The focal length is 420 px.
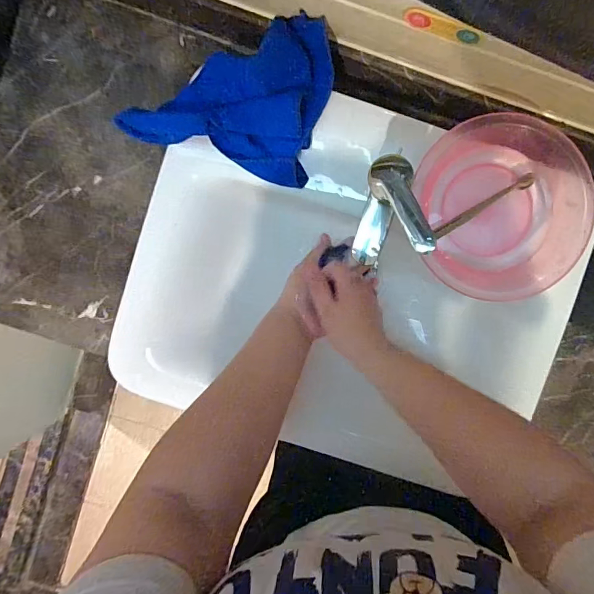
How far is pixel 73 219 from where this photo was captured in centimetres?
69.3

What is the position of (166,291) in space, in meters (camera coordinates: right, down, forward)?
(-0.165, -0.012, 0.595)

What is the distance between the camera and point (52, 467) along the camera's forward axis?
4.981ft

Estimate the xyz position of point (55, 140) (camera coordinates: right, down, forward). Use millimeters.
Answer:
(-348, -238, 673)

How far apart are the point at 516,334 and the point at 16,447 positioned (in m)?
1.56

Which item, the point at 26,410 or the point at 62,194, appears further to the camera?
the point at 26,410

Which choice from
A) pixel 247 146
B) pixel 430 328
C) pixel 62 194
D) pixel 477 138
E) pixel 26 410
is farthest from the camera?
pixel 26 410

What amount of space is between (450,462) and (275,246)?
37.5cm

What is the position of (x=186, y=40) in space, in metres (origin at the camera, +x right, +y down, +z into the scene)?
(-0.157, -0.380, 0.618)

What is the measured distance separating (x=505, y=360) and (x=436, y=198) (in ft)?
0.81

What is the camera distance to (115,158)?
2.159ft

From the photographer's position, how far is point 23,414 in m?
1.52

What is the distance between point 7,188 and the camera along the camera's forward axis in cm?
69.4

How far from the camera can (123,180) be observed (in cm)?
66.2

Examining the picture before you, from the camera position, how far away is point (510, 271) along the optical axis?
0.48 metres

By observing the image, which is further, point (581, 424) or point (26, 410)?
point (26, 410)

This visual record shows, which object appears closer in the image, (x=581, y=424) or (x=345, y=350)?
(x=345, y=350)

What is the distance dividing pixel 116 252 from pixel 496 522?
23.92 inches

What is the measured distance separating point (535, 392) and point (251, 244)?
44.2 centimetres

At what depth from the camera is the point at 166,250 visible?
57.7 cm

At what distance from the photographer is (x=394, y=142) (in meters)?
0.49

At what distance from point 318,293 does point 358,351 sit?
7.9 centimetres

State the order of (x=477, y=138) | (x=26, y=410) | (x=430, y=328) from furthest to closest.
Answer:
(x=26, y=410) → (x=430, y=328) → (x=477, y=138)
